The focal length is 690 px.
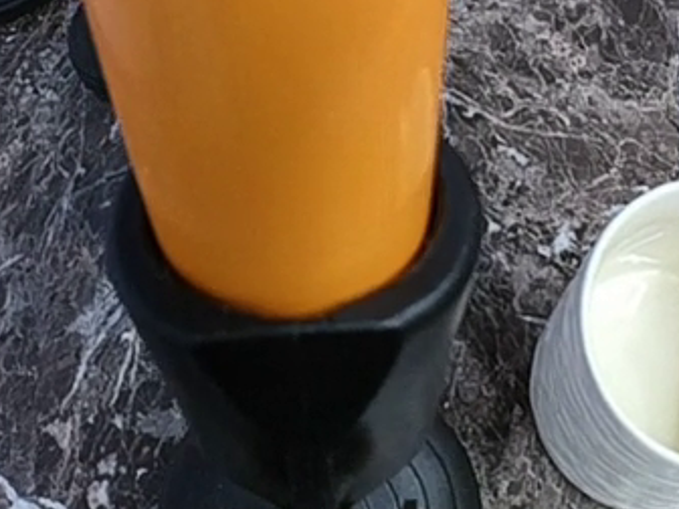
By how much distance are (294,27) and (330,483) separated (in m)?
0.06

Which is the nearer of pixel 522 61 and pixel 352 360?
pixel 352 360

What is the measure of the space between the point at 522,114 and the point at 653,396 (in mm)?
143

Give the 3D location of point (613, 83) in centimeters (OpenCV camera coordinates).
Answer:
(13.3, -8.0, 31.1)

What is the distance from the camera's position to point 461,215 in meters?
0.08

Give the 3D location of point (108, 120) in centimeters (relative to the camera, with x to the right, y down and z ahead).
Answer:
(-12.5, -7.1, 35.7)

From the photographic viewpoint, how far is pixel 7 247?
13.16 inches

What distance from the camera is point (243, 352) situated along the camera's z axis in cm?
7.0

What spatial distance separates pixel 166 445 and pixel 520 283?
0.16 metres

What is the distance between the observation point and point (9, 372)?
0.30m

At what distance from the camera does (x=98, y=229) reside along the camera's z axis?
0.33 metres

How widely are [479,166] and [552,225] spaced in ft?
0.14

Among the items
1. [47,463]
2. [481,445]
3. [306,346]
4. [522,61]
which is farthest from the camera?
[522,61]

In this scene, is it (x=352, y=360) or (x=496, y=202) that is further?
(x=496, y=202)

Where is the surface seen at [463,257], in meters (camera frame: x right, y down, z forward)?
(0.013, 0.000, 0.073)

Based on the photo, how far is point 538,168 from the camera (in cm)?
30.1

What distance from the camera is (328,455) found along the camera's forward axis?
3.26 inches

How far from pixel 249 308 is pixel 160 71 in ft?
0.09

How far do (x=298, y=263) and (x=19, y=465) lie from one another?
0.910 feet

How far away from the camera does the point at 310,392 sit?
7.5 cm

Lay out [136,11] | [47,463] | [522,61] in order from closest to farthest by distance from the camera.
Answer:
[136,11], [47,463], [522,61]

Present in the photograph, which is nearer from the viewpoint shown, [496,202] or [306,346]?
[306,346]

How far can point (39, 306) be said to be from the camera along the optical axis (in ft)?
1.04
